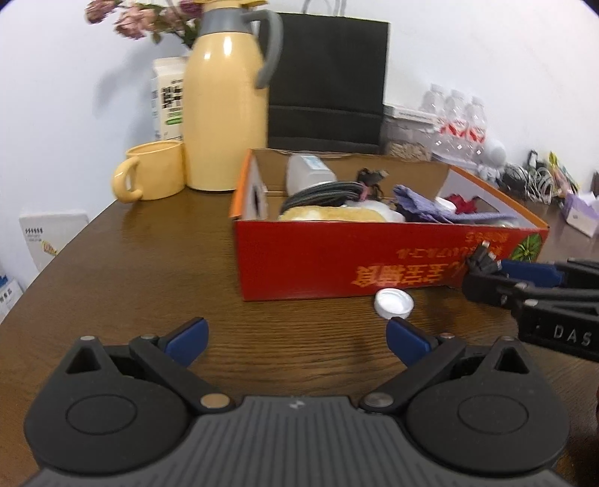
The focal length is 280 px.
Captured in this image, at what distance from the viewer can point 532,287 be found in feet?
0.37

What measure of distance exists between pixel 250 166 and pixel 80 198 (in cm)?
72.3

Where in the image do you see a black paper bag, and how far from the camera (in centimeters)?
[329, 82], 46.0 centimeters

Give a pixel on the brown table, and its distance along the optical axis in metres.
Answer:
[149,262], 0.251 metres

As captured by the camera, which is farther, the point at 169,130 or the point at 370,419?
the point at 169,130

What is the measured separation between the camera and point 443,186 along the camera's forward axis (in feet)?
1.38

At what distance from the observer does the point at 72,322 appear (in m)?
0.17

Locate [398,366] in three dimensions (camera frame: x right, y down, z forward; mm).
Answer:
(66, 77, 166)

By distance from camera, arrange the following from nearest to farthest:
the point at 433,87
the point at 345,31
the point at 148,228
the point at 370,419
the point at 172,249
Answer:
the point at 370,419
the point at 172,249
the point at 148,228
the point at 345,31
the point at 433,87

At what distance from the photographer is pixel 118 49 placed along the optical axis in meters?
0.46

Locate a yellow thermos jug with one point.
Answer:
[224,112]

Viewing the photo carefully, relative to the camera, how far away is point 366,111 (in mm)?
484

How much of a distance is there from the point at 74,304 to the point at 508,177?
924mm

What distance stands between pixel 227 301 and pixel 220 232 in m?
0.12

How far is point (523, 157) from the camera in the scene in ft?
2.04

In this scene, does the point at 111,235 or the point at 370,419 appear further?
the point at 111,235

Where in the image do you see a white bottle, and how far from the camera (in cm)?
(307,172), 31.0 cm

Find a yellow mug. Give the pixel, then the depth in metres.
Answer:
(153, 170), 0.363 metres

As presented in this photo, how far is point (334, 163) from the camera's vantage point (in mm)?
386

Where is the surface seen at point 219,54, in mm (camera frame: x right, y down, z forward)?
(-110, -276, 312)

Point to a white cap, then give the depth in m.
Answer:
(394, 303), 0.204 m

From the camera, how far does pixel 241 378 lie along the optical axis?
0.15 metres

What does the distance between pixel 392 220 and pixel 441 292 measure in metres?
0.08
